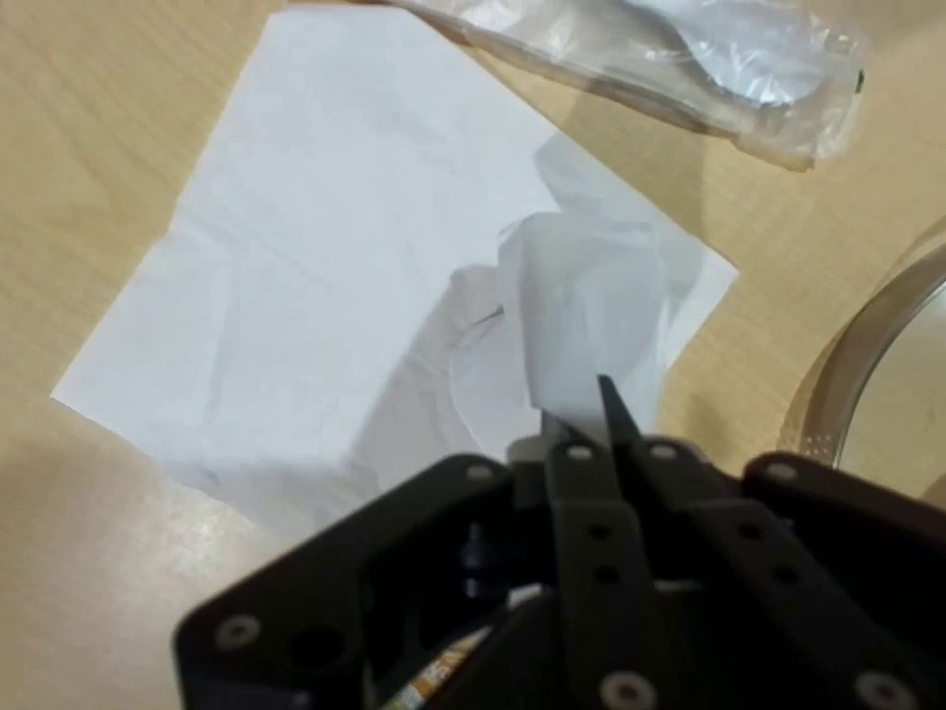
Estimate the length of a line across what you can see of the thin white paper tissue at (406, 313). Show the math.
True size ≈ 20.8 cm
Edge pixels: (279, 534), (527, 106)
Size in pixels = √((527 - 279)² + (534 - 106)²) = 495 px
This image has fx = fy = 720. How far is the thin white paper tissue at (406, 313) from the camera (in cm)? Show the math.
Depth = focal length · true size / size in pixels = 720 · 20.8 / 495 = 30.3 cm
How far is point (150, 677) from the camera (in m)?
0.078
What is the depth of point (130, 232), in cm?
28.5
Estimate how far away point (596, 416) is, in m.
0.145
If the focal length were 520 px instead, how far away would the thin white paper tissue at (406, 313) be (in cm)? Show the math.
Depth = focal length · true size / size in pixels = 520 · 20.8 / 495 = 21.9 cm
